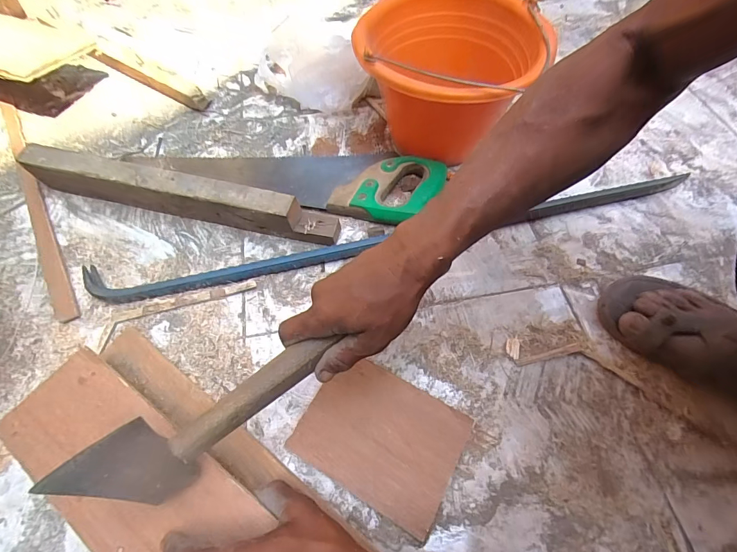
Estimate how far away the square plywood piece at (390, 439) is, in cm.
38.3
